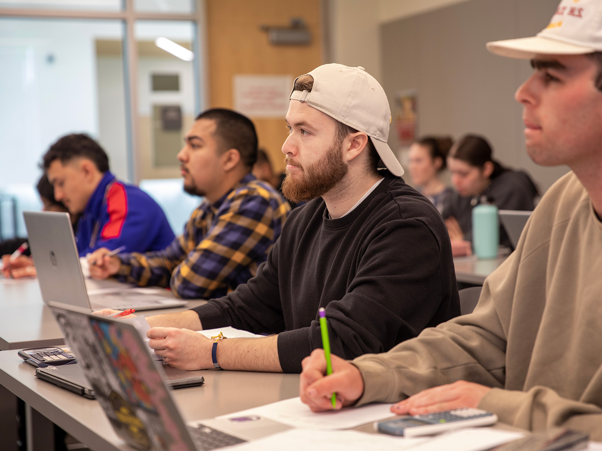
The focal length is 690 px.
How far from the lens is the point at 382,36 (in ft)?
20.0

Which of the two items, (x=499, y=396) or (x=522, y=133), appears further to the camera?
(x=522, y=133)

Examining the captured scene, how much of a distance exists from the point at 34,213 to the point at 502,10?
3760 mm

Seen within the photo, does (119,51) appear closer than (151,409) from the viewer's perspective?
No

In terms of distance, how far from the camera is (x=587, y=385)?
3.35ft

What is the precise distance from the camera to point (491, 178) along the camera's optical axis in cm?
396

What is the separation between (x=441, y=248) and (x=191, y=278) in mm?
1028

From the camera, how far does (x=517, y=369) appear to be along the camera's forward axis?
1.14 m

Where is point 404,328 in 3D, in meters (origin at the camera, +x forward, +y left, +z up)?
(1.39, -0.21, -0.21)

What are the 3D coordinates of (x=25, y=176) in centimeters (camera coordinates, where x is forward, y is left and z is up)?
(547, 217, 39)

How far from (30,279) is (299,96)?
1.93 metres

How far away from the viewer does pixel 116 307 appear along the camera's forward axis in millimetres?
2034

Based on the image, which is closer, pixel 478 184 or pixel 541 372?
pixel 541 372

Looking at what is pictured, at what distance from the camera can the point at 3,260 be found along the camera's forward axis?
10.4 ft

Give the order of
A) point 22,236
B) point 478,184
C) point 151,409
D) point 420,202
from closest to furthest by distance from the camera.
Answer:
1. point 151,409
2. point 420,202
3. point 478,184
4. point 22,236

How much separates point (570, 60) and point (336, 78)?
69 cm

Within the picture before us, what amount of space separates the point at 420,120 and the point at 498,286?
460 centimetres

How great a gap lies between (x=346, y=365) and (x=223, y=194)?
5.31ft

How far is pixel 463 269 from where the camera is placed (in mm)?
2865

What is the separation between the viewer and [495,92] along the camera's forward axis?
4.93 metres

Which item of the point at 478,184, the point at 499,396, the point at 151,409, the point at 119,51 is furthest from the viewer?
the point at 119,51

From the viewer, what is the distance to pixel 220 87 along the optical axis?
5944 mm

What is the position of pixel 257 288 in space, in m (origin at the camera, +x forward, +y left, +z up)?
(1.82, 0.12, -0.17)
